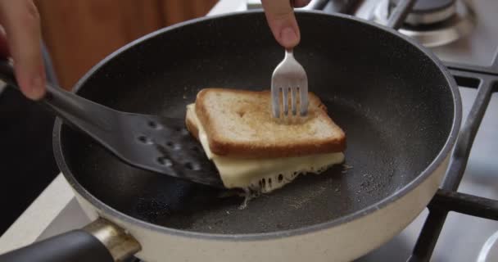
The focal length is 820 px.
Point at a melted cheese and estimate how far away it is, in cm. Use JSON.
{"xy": [264, 166], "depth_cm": 58.0}
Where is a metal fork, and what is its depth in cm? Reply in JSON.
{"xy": [291, 83], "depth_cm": 61.3}
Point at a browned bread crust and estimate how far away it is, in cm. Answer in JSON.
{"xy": [260, 128], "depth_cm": 60.5}
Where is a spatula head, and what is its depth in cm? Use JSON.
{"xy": [159, 147], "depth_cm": 57.9}
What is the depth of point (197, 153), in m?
0.60
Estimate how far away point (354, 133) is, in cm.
63.2
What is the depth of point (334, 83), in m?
0.68
